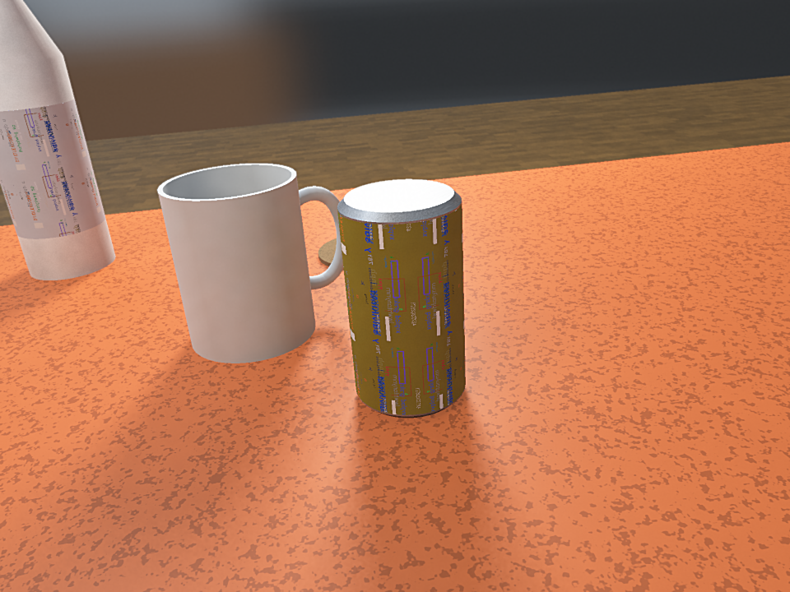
As for the can at 405,294 and the mug at 244,259, the farther away is the mug.
From where the picture was taken, the surface at 364,242 is about 0.329m away.
From the mug at 244,259 to the surface at 98,265 it is 0.270m.
Seen from the camera, of the surface at 787,108 and the surface at 98,265 the further one is the surface at 787,108.
